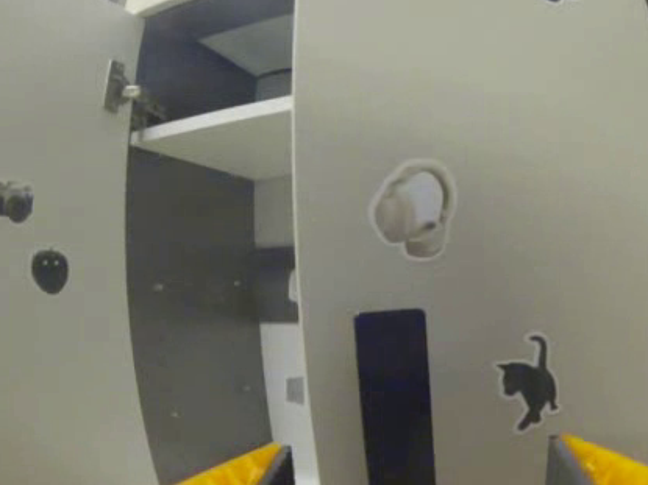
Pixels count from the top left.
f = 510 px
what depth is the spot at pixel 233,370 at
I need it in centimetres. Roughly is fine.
Depth: 62 cm.
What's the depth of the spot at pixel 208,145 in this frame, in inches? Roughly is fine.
Roughly 21 in from the viewpoint.
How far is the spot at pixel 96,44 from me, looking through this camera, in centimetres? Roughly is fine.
I'd say 41 cm.
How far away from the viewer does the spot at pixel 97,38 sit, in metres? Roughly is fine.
Looks like 0.41 m.
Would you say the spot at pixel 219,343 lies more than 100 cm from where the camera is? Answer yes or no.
no
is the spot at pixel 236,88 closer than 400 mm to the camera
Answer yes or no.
no
